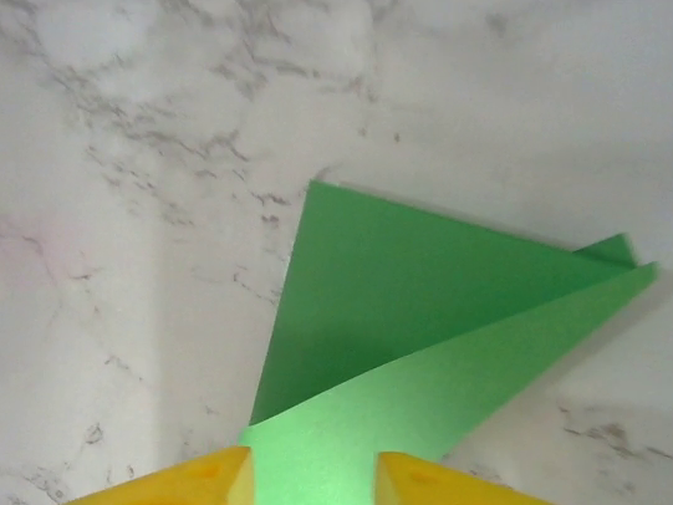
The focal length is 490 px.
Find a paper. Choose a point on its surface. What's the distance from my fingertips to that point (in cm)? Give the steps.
Where the fingertips would meet: pixel (316, 474), depth ≈ 9.3 cm
Paper: pixel (419, 317), depth ≈ 13.2 cm
Ahead = object depth - fingertip depth = 13.2 - 9.3 = 3.9 cm
Right of the fingertips ≈ 2.8 cm
Down from the fingertips ≈ -2.7 cm
Distance = sqrt(ahead^2 + right^2 + down^2) = sqrt(3.9^2 + 2.8^2 + (-2.7)^2) = 5.5 cm
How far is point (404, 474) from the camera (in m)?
0.078
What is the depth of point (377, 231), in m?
0.139
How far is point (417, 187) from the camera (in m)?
0.138
